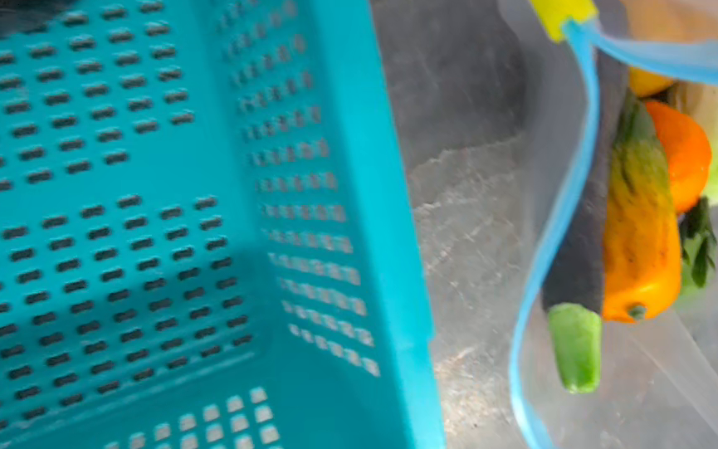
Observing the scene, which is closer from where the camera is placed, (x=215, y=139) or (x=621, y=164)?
(x=621, y=164)

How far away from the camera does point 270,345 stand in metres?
0.267

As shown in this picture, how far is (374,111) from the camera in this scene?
169mm

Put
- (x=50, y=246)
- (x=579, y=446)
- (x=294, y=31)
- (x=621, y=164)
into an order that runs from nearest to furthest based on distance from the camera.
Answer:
(x=294, y=31) < (x=621, y=164) < (x=50, y=246) < (x=579, y=446)

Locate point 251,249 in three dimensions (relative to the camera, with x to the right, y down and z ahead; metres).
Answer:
(-0.049, 0.011, 0.261)

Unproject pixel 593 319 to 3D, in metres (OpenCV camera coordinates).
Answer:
(0.075, 0.028, 0.176)

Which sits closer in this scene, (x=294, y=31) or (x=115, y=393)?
(x=294, y=31)

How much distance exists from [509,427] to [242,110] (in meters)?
0.221

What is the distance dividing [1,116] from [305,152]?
0.431ft

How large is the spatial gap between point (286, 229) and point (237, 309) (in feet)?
0.192

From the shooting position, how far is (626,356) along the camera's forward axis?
13.39 inches

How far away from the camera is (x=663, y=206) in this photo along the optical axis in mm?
204

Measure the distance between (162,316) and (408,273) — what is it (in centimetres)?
13.3

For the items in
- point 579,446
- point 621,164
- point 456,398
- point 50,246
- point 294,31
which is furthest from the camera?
point 579,446

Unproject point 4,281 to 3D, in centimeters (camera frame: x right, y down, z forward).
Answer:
(-14.7, 2.2, 23.6)

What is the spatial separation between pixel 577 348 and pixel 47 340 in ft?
0.707

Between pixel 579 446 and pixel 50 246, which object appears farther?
pixel 579 446

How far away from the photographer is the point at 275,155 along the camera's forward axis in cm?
22.2

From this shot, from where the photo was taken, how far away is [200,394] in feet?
0.844

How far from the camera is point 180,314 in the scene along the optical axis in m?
0.257

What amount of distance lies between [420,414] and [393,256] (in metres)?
0.050

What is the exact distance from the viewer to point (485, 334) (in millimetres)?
309

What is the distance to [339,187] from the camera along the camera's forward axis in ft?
0.590
